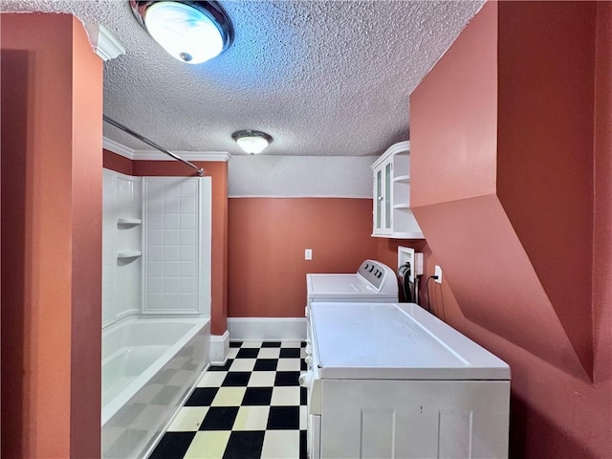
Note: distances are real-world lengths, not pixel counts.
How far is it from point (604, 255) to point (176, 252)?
2.84m

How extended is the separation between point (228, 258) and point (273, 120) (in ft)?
5.64

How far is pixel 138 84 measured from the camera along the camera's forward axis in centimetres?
133

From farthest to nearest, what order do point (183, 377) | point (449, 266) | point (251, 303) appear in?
point (251, 303) → point (183, 377) → point (449, 266)

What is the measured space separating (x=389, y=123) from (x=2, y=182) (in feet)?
6.13

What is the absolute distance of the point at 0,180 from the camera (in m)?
0.88

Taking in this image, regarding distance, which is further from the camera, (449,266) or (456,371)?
(449,266)

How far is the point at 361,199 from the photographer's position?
3002 millimetres

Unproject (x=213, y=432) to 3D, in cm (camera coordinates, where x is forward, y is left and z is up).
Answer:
(173, 59, -129)

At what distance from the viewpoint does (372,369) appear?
2.99 ft

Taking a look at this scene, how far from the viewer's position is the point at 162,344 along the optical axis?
8.39 feet

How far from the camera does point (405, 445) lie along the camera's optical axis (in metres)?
0.90

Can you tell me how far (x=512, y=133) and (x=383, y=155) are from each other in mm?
1465

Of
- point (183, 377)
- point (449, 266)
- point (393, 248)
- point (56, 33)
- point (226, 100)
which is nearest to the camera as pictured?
point (56, 33)

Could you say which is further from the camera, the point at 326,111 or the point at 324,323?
the point at 326,111

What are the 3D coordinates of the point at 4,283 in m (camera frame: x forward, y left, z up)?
(0.89, 0.99, -0.18)

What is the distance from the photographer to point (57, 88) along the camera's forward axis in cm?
89

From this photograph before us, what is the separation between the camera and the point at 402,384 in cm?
91

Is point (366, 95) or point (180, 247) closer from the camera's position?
point (366, 95)

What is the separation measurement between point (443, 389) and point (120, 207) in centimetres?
272

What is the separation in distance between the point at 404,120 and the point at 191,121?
4.54 feet

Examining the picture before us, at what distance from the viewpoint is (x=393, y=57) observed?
1079 millimetres

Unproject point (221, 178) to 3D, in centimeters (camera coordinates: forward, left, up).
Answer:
(263, 82, 49)
